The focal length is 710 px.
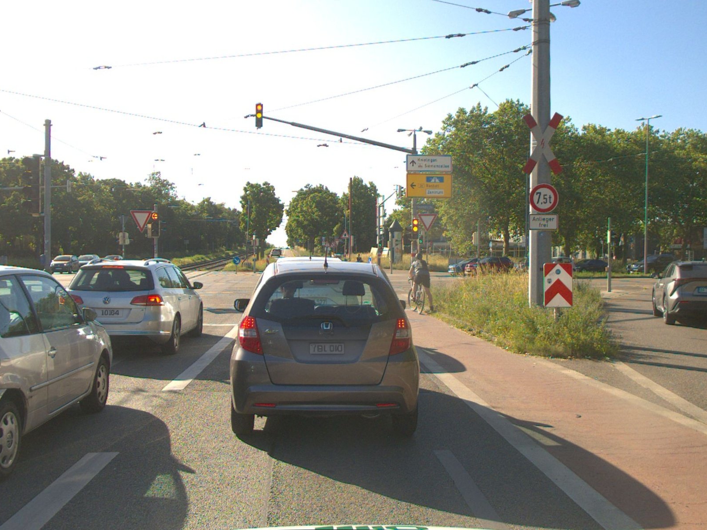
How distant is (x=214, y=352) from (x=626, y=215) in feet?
246

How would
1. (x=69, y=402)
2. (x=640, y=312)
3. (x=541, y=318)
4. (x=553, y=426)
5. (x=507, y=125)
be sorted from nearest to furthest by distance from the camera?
(x=69, y=402)
(x=553, y=426)
(x=541, y=318)
(x=640, y=312)
(x=507, y=125)

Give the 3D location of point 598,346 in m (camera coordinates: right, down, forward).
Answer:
(4.19, 1.34, 12.35)

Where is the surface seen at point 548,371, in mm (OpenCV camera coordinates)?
(2778, 1450, 10252)

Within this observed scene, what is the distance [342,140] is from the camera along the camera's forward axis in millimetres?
25155

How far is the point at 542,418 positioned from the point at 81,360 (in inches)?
176

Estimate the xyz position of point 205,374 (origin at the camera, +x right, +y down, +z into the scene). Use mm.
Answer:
(-1977, 1399, 9507)

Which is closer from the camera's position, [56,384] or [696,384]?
[56,384]

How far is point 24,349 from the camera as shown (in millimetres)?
5168

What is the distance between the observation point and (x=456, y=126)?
2998 inches

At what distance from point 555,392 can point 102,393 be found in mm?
5260

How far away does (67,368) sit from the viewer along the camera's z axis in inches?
234

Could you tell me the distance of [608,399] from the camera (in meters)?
8.36

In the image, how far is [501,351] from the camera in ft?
41.5

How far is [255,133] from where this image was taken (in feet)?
74.5

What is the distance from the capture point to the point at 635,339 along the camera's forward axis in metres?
14.9

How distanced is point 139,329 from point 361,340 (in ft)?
19.0

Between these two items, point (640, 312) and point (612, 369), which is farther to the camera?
point (640, 312)

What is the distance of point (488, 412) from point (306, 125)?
2159 cm

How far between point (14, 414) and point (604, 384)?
7.22m

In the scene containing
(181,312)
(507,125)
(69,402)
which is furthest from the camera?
(507,125)

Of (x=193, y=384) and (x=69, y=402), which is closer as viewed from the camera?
(x=69, y=402)

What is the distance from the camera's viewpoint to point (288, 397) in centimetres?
582
